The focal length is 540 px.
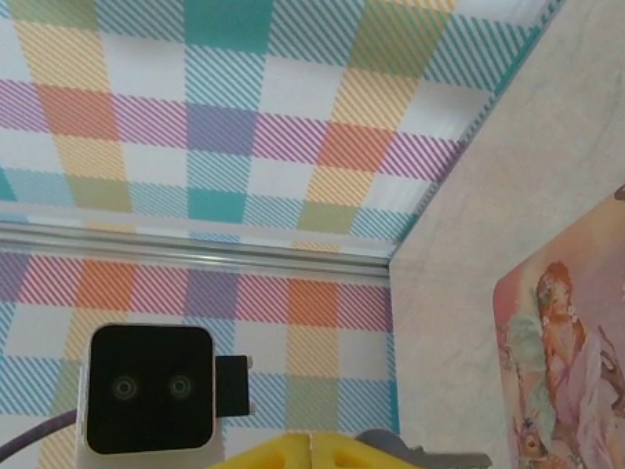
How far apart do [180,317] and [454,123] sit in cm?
52.3

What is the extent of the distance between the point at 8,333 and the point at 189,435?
0.78 m

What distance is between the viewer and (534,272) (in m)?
0.34

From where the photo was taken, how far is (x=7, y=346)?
812 millimetres

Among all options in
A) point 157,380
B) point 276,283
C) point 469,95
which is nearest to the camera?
point 157,380

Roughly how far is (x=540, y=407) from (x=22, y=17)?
1.946ft

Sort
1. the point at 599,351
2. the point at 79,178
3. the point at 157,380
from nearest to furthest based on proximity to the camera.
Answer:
1. the point at 157,380
2. the point at 599,351
3. the point at 79,178

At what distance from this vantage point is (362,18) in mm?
554

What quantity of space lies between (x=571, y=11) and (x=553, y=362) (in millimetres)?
327

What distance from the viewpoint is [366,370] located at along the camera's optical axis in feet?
2.95

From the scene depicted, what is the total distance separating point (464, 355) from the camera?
606 millimetres

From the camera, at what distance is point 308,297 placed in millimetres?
948

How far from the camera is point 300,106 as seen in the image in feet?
2.17

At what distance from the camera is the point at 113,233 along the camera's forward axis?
91.3cm

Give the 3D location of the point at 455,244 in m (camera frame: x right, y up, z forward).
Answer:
(0.175, -0.013, 0.665)

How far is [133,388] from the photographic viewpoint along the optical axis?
173 mm

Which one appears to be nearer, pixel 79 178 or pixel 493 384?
pixel 493 384

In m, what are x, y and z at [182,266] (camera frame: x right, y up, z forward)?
(-0.224, -0.057, 0.933)

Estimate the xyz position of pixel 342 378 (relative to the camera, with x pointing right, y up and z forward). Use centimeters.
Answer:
(5.0, -23.7, 88.3)

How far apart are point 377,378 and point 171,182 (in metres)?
0.46

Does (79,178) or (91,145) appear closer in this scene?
(91,145)

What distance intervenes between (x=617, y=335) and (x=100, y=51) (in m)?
0.56

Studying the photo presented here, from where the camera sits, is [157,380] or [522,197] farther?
[522,197]
